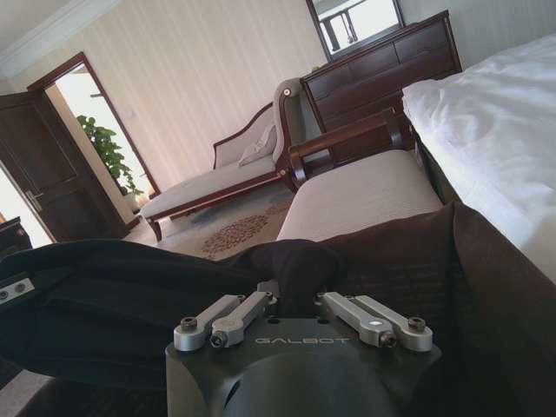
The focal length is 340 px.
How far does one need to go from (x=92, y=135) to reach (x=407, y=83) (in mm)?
4239

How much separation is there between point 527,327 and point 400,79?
2.789 metres

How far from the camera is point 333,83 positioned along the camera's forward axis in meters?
2.755

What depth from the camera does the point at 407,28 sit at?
2506 millimetres

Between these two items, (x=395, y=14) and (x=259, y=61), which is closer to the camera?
(x=395, y=14)

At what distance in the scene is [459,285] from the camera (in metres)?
0.289

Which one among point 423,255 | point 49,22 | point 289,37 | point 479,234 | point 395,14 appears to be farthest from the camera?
point 49,22

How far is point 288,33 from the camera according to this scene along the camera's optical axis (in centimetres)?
311.1

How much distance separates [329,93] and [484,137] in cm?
244.4

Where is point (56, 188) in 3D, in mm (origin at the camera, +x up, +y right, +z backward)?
(253, -2424, -3773)

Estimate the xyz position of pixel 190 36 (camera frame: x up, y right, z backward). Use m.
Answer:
(1.712, -0.814, -3.299)

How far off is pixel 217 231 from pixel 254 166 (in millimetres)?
645

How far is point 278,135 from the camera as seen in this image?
2.766 m

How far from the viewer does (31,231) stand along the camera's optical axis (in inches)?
139.97

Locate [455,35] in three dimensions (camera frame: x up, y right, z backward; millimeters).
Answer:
(1495, 1535, -2859)

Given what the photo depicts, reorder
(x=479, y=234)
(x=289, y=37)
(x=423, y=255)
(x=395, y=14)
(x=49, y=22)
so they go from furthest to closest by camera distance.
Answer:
(x=49, y=22) > (x=289, y=37) > (x=395, y=14) > (x=423, y=255) > (x=479, y=234)

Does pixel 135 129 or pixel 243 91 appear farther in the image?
pixel 135 129

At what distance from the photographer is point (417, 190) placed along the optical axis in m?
0.942

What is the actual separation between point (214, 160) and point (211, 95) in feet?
2.217

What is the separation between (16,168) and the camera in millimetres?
3440

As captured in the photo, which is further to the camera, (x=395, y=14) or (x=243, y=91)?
(x=243, y=91)

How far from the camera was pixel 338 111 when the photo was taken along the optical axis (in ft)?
9.268

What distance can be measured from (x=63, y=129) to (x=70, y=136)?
10.3 centimetres
